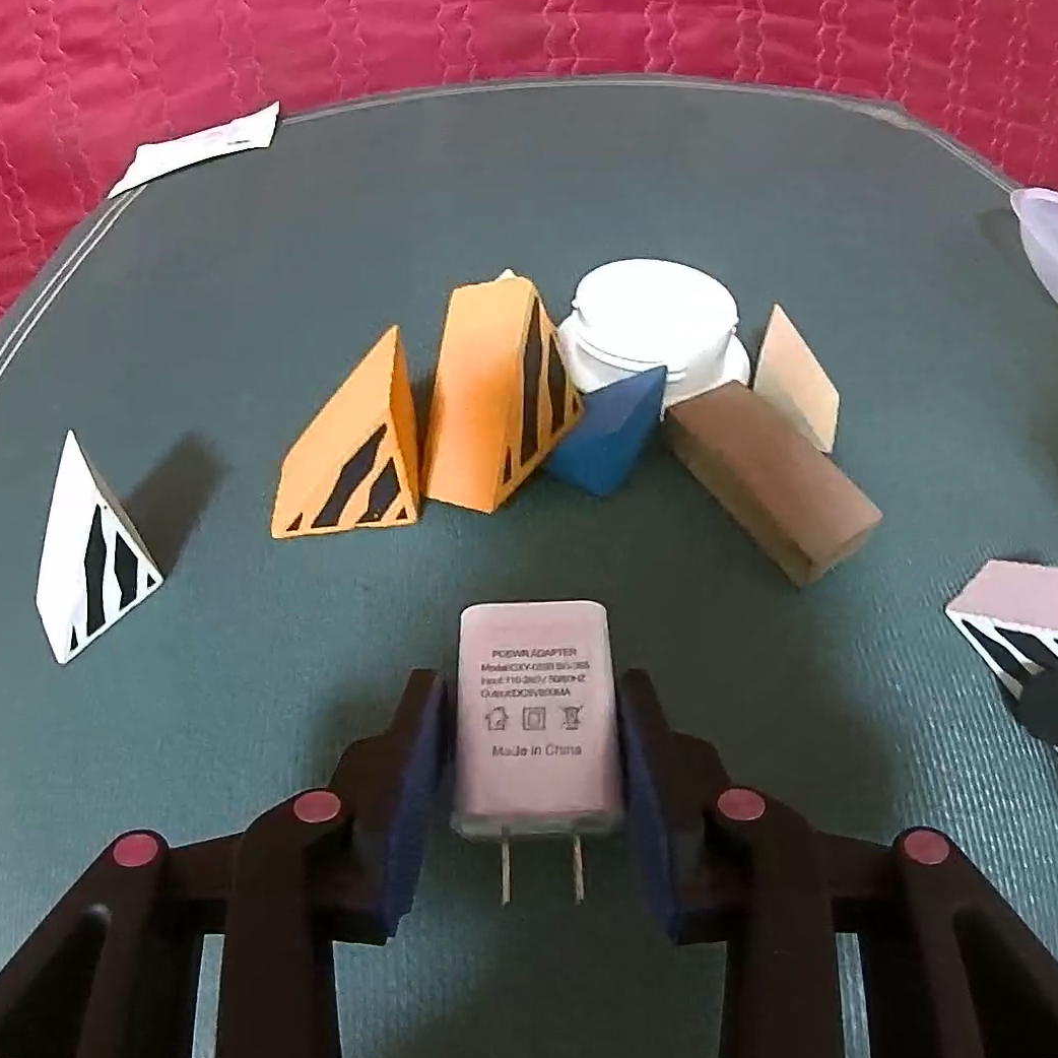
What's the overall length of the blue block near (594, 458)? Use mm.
It's 34 mm long.
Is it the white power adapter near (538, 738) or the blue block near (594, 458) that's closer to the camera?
The white power adapter, by the look of it.
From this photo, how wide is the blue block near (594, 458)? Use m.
0.019 m or so.
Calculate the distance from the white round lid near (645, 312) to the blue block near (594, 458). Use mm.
Close to 54 mm.
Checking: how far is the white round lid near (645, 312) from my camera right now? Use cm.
The camera is 17.6 cm from the white round lid near (645, 312).
